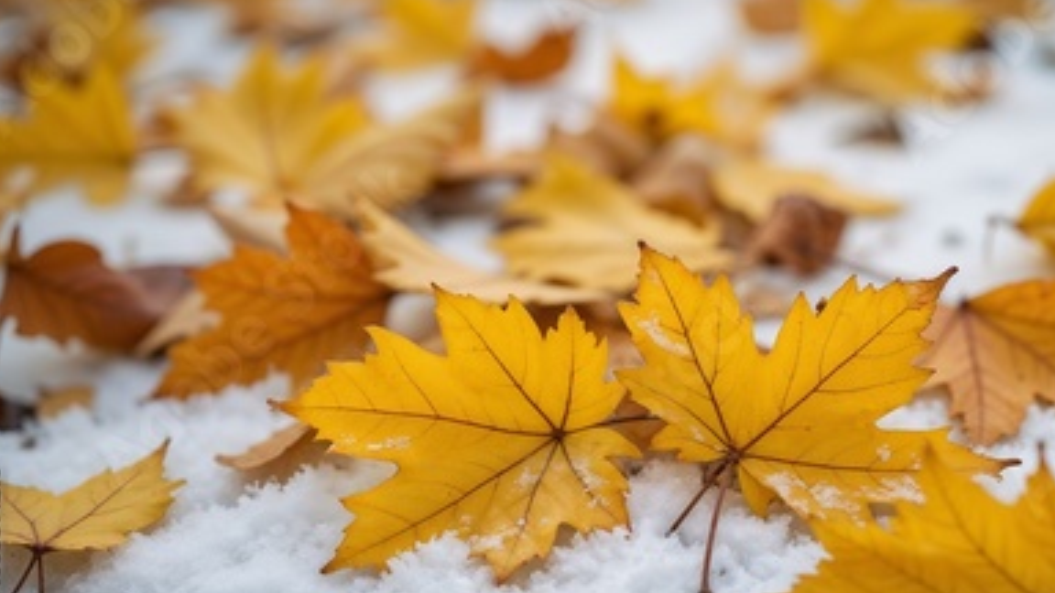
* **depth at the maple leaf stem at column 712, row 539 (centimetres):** 34
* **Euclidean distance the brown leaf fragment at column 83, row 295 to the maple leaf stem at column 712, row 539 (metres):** 0.23
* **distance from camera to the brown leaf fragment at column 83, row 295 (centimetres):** 43
